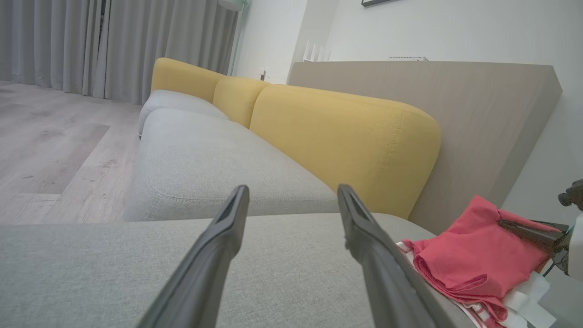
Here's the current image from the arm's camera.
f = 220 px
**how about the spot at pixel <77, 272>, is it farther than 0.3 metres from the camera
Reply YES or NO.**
NO

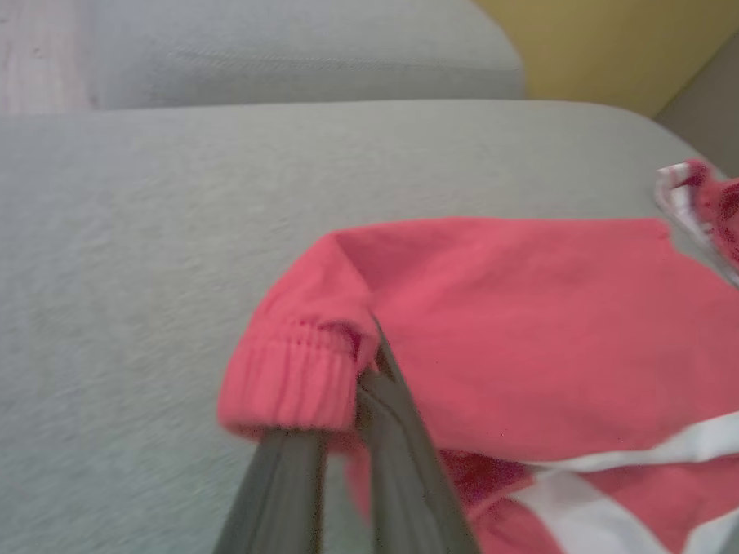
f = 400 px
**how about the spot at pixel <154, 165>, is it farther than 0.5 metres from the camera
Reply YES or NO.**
NO

